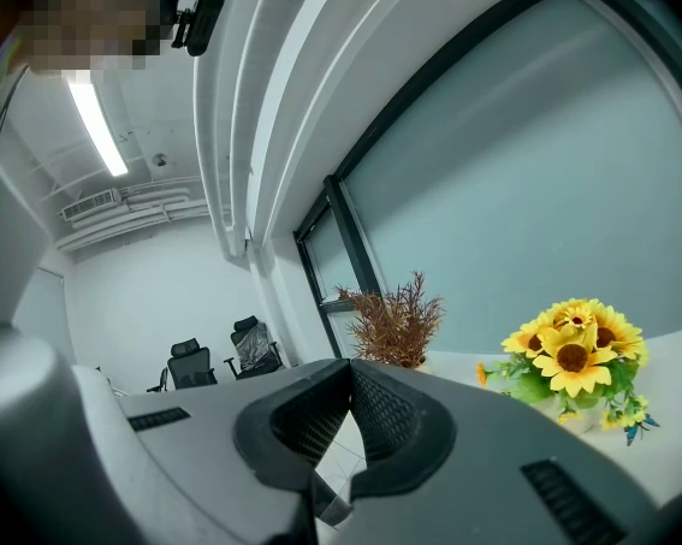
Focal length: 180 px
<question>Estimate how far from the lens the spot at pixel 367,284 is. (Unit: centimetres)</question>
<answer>About 111.2 cm.</answer>
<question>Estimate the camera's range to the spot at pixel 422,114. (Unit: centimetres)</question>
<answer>About 59.7 cm.</answer>
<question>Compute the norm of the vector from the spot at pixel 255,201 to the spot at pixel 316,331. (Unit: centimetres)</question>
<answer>About 141.4 cm.</answer>
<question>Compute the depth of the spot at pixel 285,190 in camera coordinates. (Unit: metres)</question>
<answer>About 1.180 m.</answer>
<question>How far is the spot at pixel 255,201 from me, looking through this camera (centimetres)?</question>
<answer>About 154.6 cm.</answer>
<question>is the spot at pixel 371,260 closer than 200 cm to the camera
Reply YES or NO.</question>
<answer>YES.</answer>
